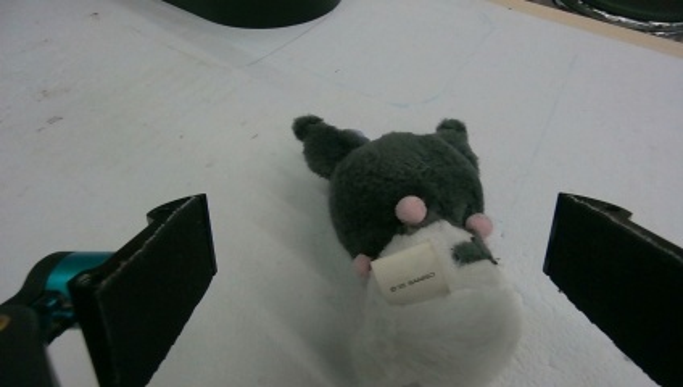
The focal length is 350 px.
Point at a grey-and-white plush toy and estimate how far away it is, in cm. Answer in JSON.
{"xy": [437, 342], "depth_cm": 9.5}
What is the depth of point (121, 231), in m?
0.169
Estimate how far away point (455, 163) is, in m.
0.134
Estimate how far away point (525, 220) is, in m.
0.181
